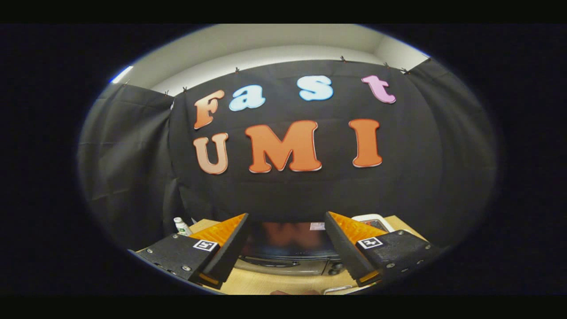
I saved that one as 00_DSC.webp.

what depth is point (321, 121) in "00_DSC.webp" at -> Approximately 599 mm.
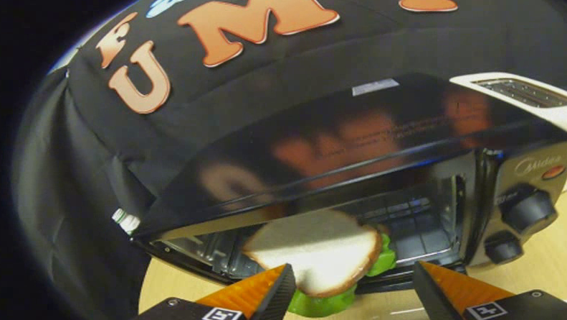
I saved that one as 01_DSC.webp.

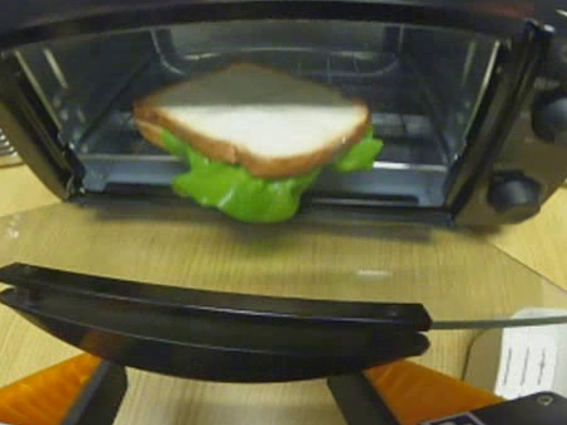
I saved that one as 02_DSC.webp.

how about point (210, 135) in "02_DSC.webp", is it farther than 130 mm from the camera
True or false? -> True.
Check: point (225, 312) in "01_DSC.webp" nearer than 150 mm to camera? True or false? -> True.
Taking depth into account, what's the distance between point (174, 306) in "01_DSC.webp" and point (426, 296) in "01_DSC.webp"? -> Approximately 153 mm.
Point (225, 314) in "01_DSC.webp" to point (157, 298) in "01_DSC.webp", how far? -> Approximately 600 mm.
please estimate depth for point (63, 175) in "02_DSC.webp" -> Approximately 320 mm.
